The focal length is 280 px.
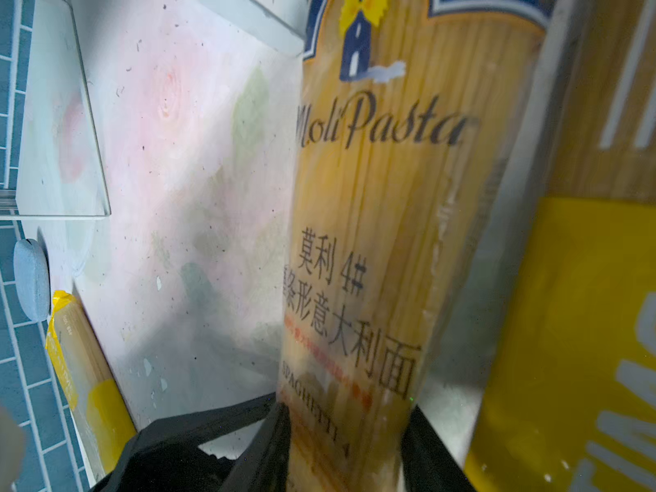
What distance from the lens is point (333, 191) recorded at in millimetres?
75

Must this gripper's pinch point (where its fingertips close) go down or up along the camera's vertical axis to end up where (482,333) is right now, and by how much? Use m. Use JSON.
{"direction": "up", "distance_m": 0.026}

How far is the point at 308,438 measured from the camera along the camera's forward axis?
87 mm

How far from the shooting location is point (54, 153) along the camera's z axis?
40.8cm

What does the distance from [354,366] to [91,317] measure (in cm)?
46.8

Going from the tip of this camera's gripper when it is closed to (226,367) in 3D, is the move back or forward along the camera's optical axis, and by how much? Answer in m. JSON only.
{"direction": "forward", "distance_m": 0.105}

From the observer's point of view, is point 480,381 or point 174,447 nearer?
point 480,381

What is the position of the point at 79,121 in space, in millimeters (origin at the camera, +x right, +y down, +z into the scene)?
(-275, -129, 329)

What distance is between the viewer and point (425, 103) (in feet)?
0.20

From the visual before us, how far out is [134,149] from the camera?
0.827ft

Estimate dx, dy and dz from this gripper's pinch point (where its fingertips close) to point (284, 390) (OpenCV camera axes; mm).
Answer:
(-19, -6, 5)

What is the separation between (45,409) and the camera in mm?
592

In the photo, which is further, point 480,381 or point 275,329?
point 275,329

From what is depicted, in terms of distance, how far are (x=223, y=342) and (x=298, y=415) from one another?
123mm

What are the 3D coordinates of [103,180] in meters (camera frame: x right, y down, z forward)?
(-0.232, -0.063, 0.302)

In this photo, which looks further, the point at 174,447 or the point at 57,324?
the point at 57,324

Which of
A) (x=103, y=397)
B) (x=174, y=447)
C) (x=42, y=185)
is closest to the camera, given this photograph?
(x=174, y=447)

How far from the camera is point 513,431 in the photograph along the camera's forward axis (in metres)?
0.07

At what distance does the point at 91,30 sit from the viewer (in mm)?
279

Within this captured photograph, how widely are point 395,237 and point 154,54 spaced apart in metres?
0.24

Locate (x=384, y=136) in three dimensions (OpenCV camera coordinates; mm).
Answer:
(14, -24, 65)

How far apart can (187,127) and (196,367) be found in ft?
0.55

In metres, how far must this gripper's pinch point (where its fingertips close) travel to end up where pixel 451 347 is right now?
0.05

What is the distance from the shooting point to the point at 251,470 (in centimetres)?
6.5

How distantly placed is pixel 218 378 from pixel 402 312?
0.19 metres

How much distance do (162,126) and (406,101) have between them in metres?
0.22

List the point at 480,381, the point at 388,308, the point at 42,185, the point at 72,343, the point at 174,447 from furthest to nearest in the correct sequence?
the point at 42,185 → the point at 72,343 → the point at 174,447 → the point at 480,381 → the point at 388,308
